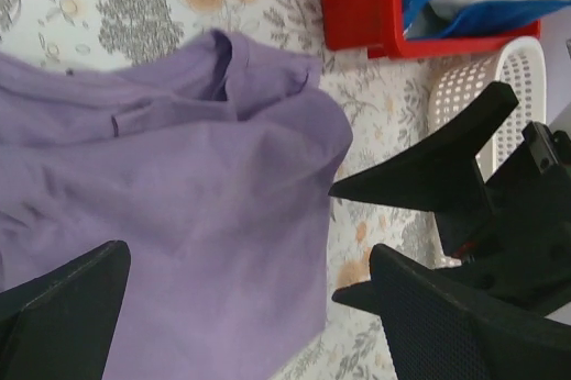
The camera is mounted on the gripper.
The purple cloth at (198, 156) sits 10 cm from the gripper's fingertips.
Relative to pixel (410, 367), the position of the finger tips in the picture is higher.
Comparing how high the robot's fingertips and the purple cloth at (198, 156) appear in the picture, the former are lower.
